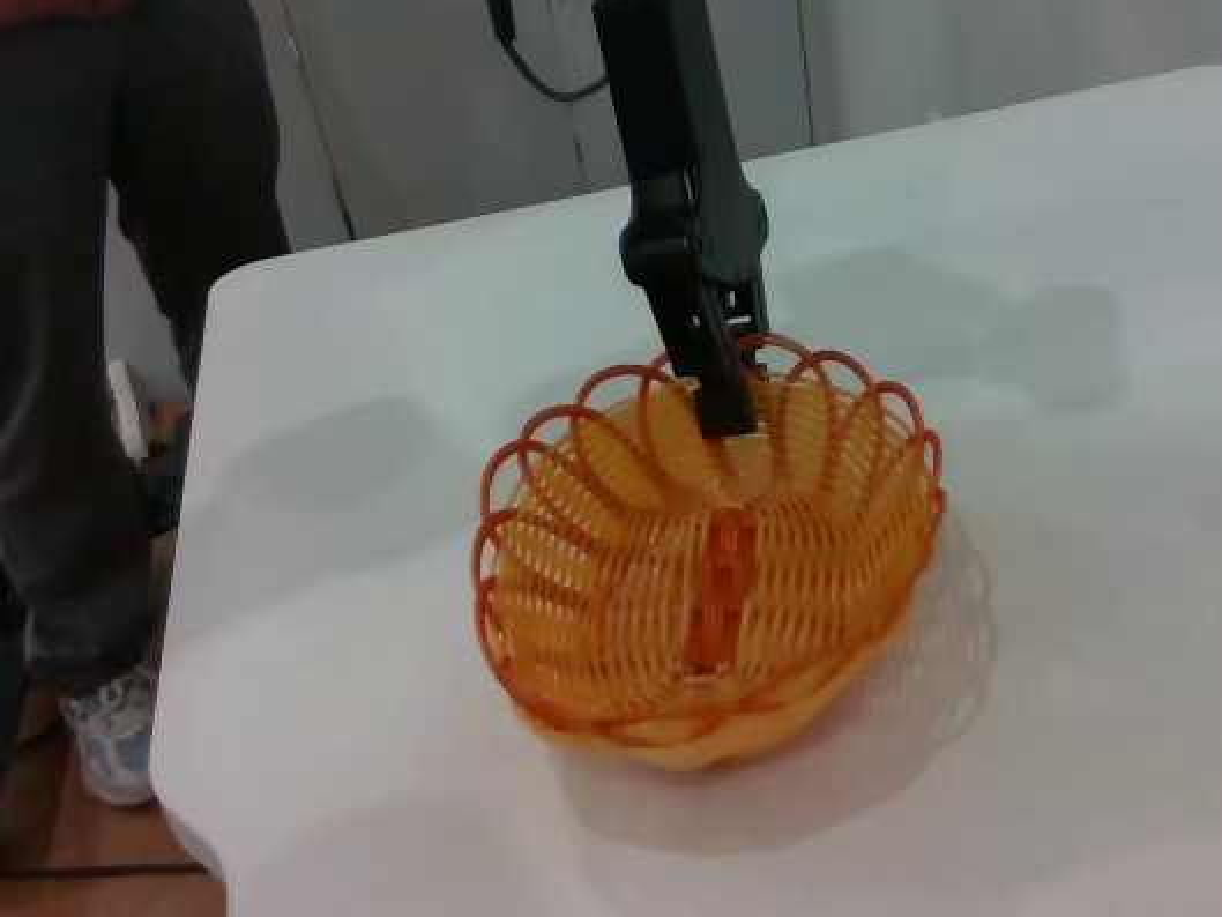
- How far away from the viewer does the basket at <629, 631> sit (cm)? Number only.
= 42
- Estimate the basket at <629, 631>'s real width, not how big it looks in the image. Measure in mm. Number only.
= 141
